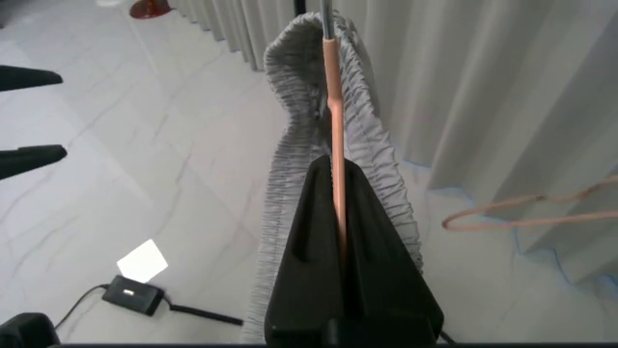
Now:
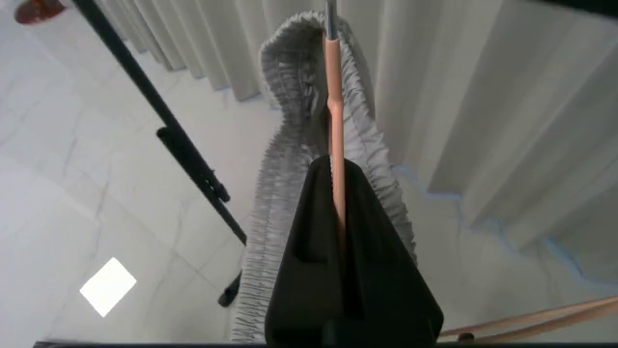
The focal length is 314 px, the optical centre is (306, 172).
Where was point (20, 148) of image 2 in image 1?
[119, 116]
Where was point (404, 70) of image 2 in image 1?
[486, 88]
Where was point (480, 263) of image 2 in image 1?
[532, 286]
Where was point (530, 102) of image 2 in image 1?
[610, 129]
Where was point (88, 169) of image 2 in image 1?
[173, 142]
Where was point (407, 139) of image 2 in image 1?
[474, 157]
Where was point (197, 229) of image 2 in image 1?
[263, 208]
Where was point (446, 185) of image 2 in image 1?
[506, 206]
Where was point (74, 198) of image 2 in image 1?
[159, 164]
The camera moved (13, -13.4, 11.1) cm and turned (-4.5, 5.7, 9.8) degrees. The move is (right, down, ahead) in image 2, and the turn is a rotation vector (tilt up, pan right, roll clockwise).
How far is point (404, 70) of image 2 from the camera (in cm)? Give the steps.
Match in image 1: (486, 88)
Lens distortion: small
Without the rotation = (486, 88) rotated by (4.5, -5.7, -9.8) degrees = (433, 39)
Disparity in y = 39 - 70 = -31 px
Pixels from centre = 39 - 172 = -133 px
Depth = (focal length × move down - pixels from centre × move ahead) / disparity = (314 × (-13.4) - (-133) × 11.1) / (-31) = (-4207.6 - (-1476.3)) / (-31) = -2731.3 / (-31) = 88.1 cm
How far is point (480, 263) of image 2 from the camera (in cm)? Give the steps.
Match in image 1: (532, 286)
Lens distortion: small
Without the rotation = (532, 286) rotated by (4.5, -5.7, -9.8) degrees = (496, 219)
Disparity in y = 219 - 263 = -44 px
Pixels from centre = 219 - 172 = 47 px
Depth = (focal length × move down - pixels from centre × move ahead) / disparity = (314 × (-13.4) - 47 × 11.1) / (-44) = (-4207.6 - 521.7) / (-44) = -4729.3 / (-44) = 107.5 cm
